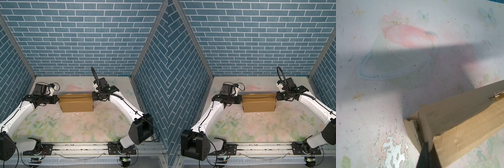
Prompt: What is the depth value of point <396, 42>?
Options: 2507 millimeters | 303 millimeters | 613 millimeters | 1240 millimeters
Response: 303 millimeters

Prompt: I want to know how far point <349, 95> is from the camera.
Options: 237 millimeters | 355 millimeters | 158 millimeters
Response: 237 millimeters

Prompt: how far behind point <432, 147>, depth-wise, is point <452, 40>?
Options: 138 millimeters | 293 millimeters
Response: 293 millimeters

Prompt: Tell me the distance between the camera and point <397, 84>.
Options: 272 millimeters | 449 millimeters | 165 millimeters
Response: 272 millimeters

Prompt: how far between point <407, 35> and point <432, 147>
Options: 510 millimeters | 314 millimeters
Response: 314 millimeters

Prompt: Which is closer to where the photo was taken from, point <387, 103> or point <407, 35>?
Options: point <407, 35> | point <387, 103>
Response: point <387, 103>

